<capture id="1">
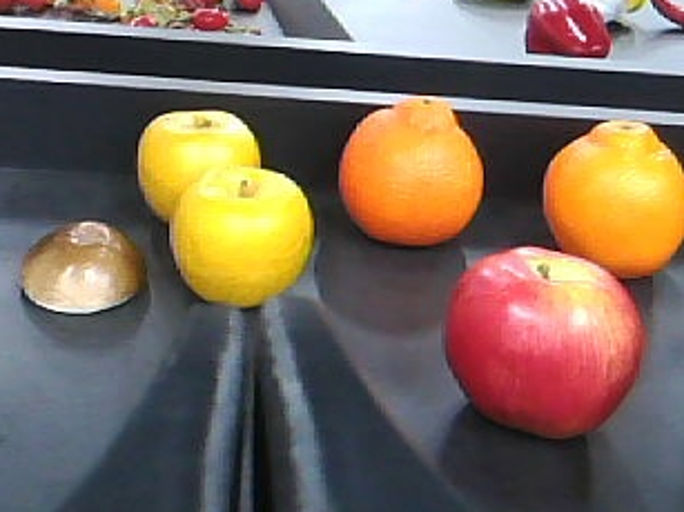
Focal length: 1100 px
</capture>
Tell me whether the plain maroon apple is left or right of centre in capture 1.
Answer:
right
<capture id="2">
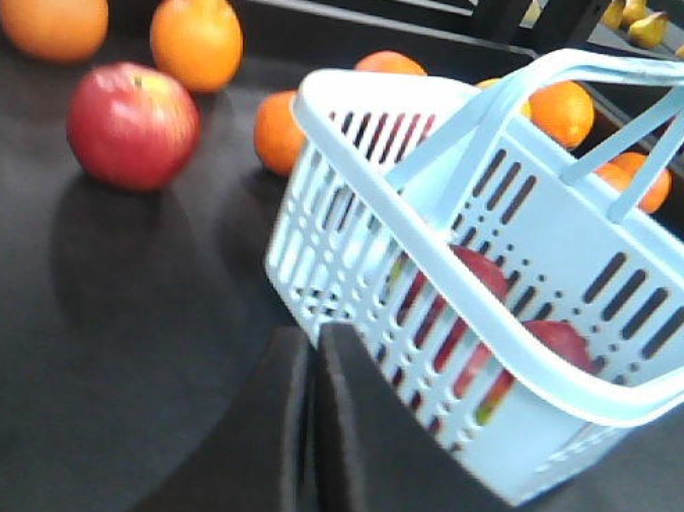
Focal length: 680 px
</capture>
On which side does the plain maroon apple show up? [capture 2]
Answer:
left
